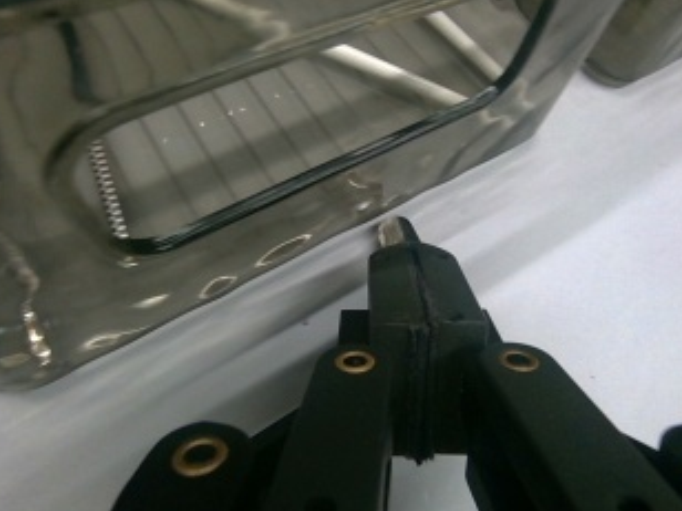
What distance is the surface at <579, 102> from the camera at? Answer in cm. Estimated at 14.9 centimetres.
distance from the surface at <408, 366> to the surface at <164, 124>? Answer in cm. Roughly 9.8 centimetres in a straight line.
Can you tell how far the surface at <319, 370> is from the camera? Answer in cm. It's about 6.7 centimetres away.
What's the distance to the surface at <393, 368> from the camera position? Answer in cm. It's 7.3 centimetres away.
what is distance of the surface at <408, 366> to the camera
Answer in cm. The surface at <408, 366> sits about 7.4 centimetres away.
